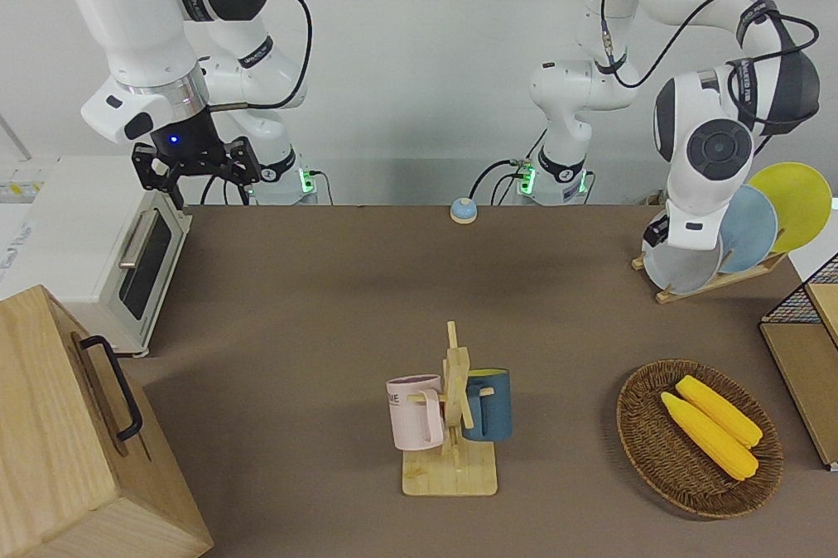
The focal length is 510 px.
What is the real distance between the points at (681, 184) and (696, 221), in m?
0.100
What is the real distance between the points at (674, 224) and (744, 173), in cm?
14.1
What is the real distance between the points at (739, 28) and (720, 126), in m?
0.218
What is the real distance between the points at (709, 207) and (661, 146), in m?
0.111
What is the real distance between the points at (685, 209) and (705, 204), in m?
0.030
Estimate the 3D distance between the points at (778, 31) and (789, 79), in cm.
9.0
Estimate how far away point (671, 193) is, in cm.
72.3
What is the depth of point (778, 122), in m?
0.635
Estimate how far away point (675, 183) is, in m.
0.678
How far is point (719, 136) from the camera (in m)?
0.599
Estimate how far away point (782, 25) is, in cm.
65.0
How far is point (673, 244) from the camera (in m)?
0.752
